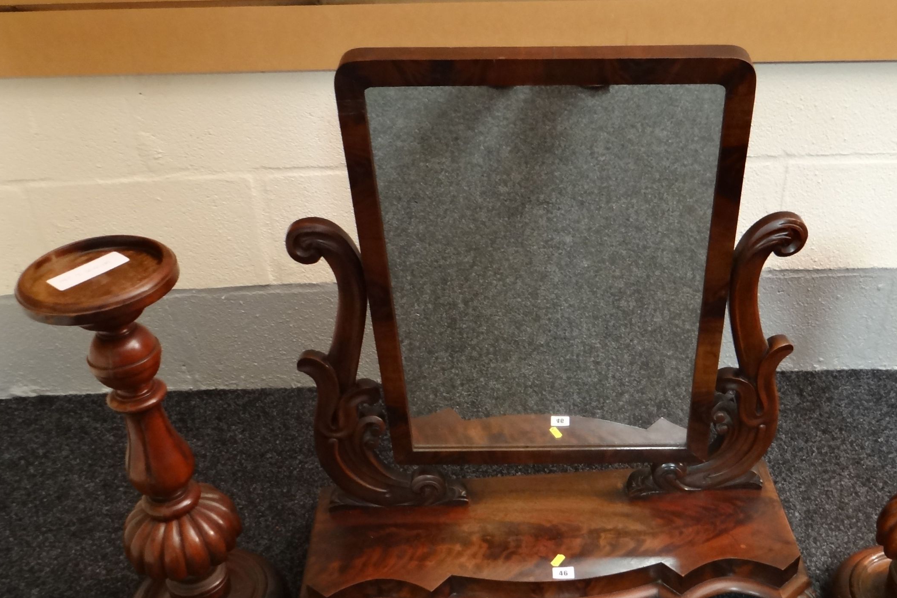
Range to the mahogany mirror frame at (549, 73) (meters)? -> Estimated at 1.55 meters.
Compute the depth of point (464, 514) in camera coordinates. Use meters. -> Approximately 1.91 meters.
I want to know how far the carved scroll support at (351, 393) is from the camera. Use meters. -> Somewhere near 1.80 meters.
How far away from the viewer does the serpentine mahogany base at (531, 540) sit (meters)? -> 1.87 meters or so.
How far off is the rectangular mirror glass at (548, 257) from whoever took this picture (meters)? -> Roughly 1.77 meters from the viewpoint.
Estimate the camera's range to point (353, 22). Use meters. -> Point (353, 22) sits about 1.91 meters away.
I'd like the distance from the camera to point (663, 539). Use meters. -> Around 1.87 meters.
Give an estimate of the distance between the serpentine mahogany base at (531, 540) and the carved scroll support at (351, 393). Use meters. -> Around 0.33 meters, point to point.
